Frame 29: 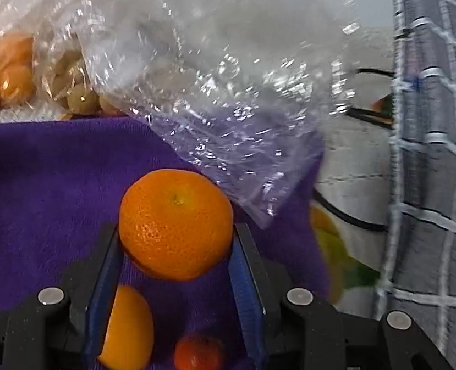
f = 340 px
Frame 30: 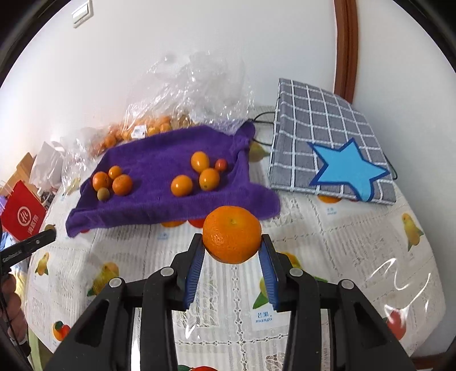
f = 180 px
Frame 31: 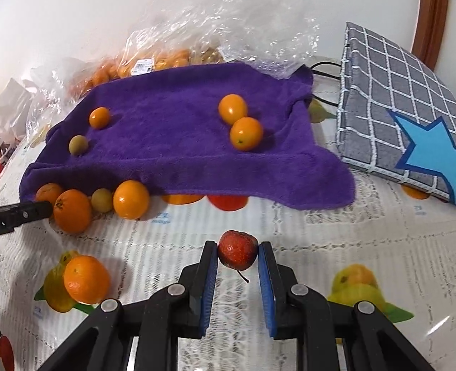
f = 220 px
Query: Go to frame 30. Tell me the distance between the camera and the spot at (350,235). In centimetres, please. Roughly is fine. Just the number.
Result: 20
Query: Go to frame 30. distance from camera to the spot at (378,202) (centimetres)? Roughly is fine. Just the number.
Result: 21
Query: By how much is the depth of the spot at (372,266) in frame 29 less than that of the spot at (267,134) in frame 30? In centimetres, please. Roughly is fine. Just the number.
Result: 19
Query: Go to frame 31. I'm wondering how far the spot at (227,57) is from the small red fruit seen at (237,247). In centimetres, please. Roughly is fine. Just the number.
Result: 33
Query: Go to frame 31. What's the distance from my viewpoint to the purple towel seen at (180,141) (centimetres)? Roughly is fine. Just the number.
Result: 24
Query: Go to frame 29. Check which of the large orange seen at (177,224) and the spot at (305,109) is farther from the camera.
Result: spot at (305,109)
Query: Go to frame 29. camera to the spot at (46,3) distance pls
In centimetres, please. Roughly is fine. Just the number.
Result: 19
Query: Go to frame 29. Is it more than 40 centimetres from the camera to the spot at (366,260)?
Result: No.
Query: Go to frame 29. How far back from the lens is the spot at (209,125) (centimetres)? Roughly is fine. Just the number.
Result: 16
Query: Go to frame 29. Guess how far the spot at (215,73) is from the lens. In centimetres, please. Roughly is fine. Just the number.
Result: 16
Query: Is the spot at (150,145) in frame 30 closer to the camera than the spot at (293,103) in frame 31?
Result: No.
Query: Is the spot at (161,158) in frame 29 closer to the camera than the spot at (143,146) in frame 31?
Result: Yes.
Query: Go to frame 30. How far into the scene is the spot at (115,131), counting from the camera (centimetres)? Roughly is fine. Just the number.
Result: 45
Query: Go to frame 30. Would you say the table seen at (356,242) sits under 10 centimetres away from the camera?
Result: No.
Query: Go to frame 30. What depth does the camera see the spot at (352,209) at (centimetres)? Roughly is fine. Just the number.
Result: 22
